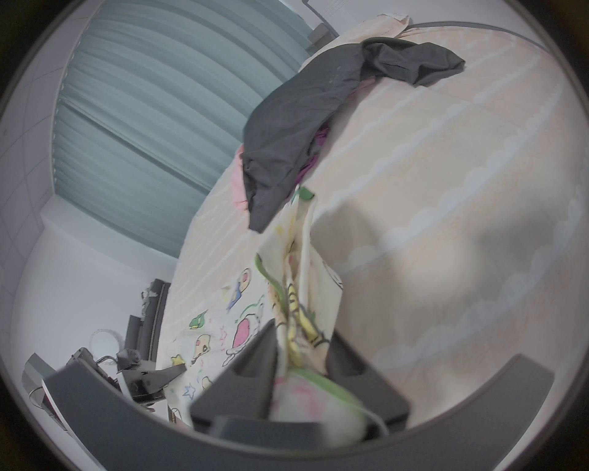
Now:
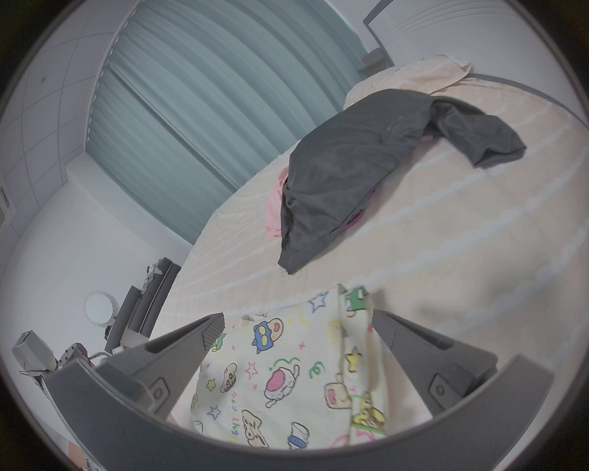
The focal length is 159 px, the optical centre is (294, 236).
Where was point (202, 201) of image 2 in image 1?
[180, 212]
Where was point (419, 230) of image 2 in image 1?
[371, 147]
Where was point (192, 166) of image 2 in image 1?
[162, 178]
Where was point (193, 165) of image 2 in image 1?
[163, 177]
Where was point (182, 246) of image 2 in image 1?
[170, 263]
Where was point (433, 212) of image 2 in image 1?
[382, 130]
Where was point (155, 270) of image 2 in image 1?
[149, 294]
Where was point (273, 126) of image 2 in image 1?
[234, 121]
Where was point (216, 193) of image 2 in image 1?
[193, 202]
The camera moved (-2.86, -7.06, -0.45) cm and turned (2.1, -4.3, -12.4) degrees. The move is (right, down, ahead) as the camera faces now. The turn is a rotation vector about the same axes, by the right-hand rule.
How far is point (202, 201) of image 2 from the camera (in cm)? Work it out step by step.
Match in image 1: (180, 212)
Lens distortion: too large to triangulate
Depth ~ 180.0 cm
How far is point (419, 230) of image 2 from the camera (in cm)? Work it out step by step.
Match in image 1: (371, 147)
Lens distortion: too large to triangulate
Depth ~ 16.5 cm
